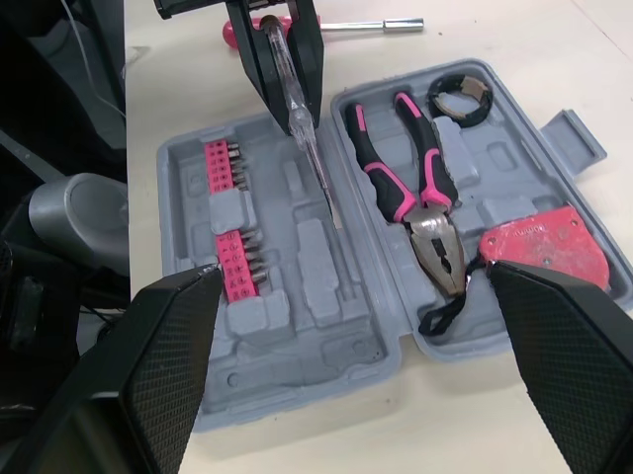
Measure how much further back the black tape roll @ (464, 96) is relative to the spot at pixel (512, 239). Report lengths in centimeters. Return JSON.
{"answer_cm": 7}
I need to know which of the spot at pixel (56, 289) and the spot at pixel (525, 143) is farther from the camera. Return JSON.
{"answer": "spot at pixel (56, 289)"}
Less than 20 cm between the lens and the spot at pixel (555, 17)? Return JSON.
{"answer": false}
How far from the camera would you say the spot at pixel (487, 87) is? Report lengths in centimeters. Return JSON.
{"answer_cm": 27}
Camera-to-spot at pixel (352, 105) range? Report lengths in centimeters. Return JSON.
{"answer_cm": 28}
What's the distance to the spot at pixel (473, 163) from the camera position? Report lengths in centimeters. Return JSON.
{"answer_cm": 25}
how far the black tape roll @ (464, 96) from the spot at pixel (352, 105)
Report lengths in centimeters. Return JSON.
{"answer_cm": 8}
